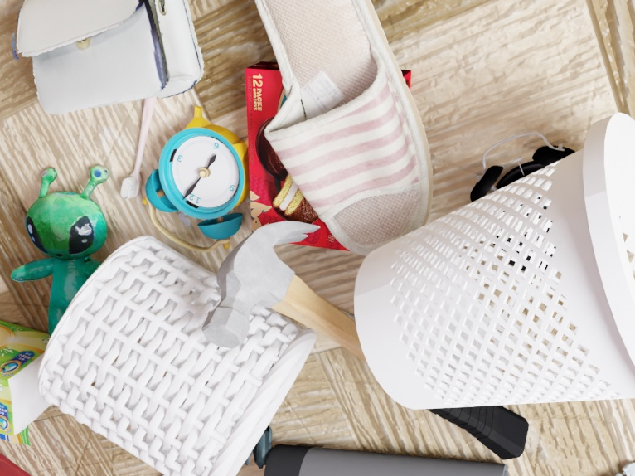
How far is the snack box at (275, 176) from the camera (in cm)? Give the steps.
Edges: (247, 67), (312, 247)
True span ≈ 16.7 cm
Span in the image = √((312 - 247)² + (247 - 67)²) = 191 px
Focal length ≈ 760 px
Depth = focal length · true span / span in the image = 760 · 16.7 / 191 = 66.5 cm
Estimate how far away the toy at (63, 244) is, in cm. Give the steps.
Edges: (94, 166), (51, 332)
True span ≈ 17.7 cm
Span in the image = √((94 - 51)² + (332 - 166)²) = 171 px
Depth = focal length · true span / span in the image = 760 · 17.7 / 171 = 78.7 cm
